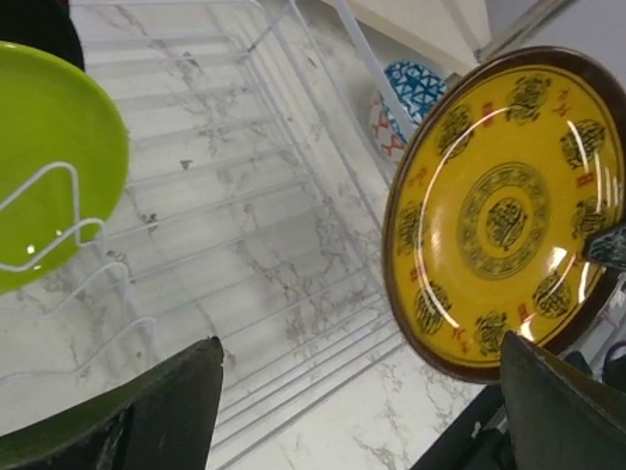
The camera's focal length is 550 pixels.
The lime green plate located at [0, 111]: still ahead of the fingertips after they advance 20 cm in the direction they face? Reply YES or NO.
NO

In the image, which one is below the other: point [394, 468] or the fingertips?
point [394, 468]

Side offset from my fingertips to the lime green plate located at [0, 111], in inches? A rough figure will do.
left by 6 in

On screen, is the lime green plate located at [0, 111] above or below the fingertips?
above

